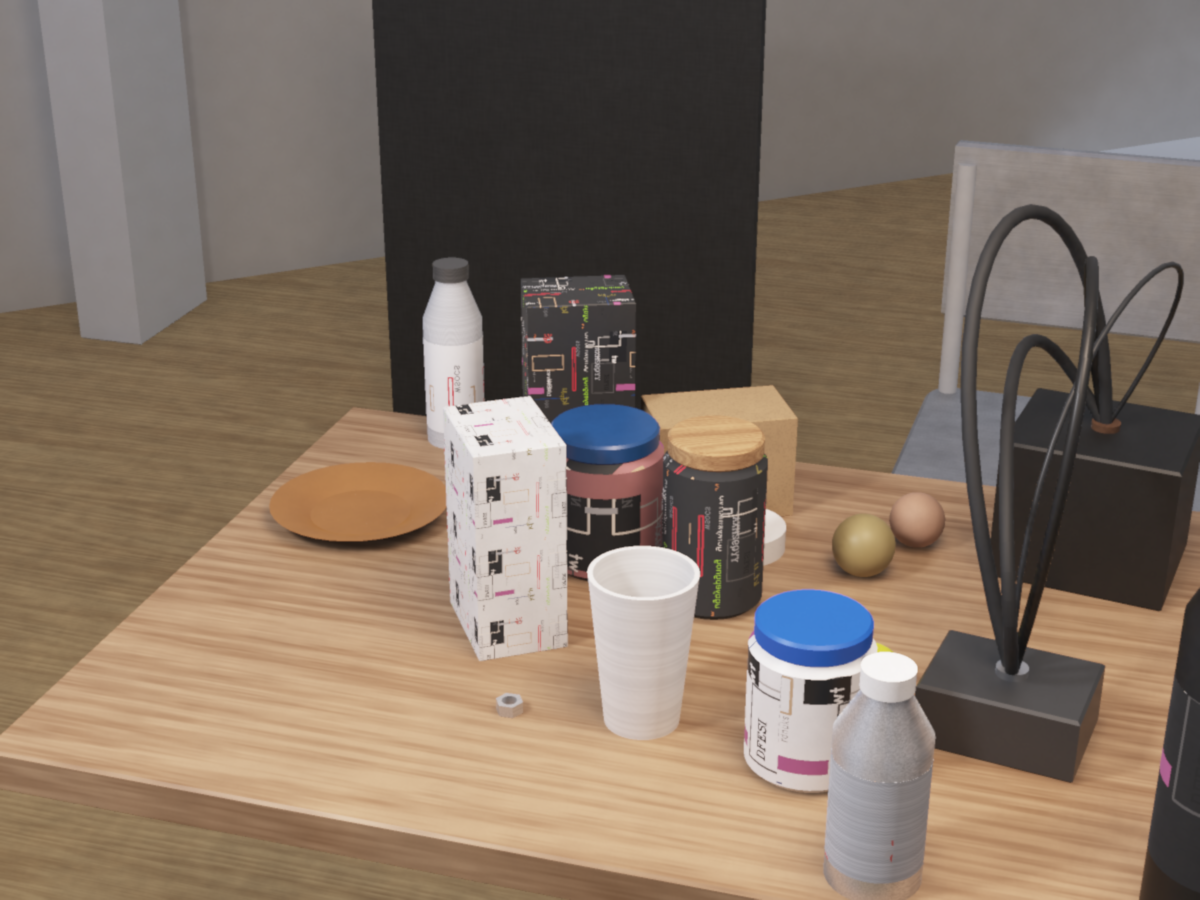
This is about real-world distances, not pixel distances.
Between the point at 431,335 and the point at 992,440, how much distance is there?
1.293 m

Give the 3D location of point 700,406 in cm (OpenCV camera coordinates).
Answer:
(8.0, -3.5, 141.4)

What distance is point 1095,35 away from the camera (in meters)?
5.594

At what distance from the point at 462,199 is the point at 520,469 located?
2286 millimetres

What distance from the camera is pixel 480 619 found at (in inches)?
47.75

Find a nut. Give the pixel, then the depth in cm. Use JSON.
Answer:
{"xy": [509, 705], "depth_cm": 116.1}

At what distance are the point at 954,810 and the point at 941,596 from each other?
0.266 m

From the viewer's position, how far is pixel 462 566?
4.072ft

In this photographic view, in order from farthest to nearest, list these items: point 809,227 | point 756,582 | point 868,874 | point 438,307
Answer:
point 809,227 > point 438,307 > point 756,582 > point 868,874

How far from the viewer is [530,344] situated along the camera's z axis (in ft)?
4.525

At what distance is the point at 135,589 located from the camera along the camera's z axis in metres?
3.118

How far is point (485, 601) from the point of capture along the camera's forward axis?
1.208 m

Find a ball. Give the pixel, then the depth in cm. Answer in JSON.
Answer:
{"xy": [917, 519], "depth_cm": 135.6}

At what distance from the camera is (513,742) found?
1137 mm

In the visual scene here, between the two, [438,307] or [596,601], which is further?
[438,307]

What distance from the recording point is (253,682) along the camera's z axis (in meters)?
1.202

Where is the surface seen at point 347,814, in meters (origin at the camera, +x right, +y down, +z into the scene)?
(-0.152, 0.219, 1.067)

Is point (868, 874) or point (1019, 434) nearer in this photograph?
point (868, 874)

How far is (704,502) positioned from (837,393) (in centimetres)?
273.8
